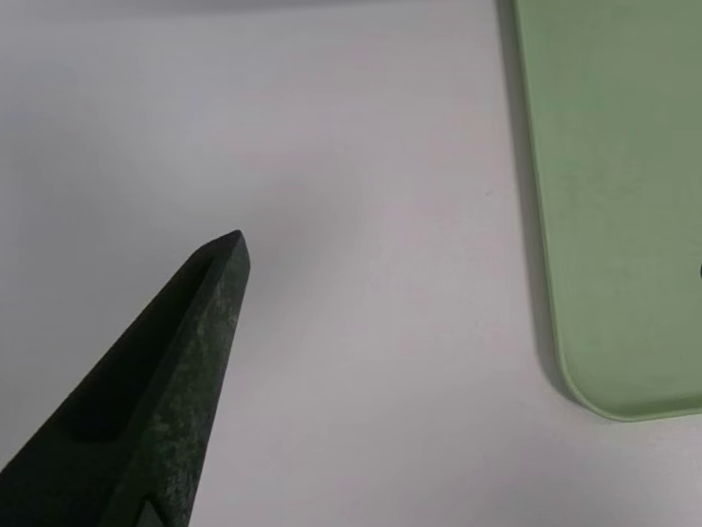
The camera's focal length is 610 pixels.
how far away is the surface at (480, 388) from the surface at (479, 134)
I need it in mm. 128
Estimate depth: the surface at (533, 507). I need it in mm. 284
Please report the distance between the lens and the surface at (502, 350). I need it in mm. 294
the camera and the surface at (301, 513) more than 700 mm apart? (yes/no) No.
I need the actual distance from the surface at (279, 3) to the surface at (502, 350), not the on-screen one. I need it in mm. 212
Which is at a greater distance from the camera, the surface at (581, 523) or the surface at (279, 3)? surface at (279, 3)
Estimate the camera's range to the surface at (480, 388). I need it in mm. 293
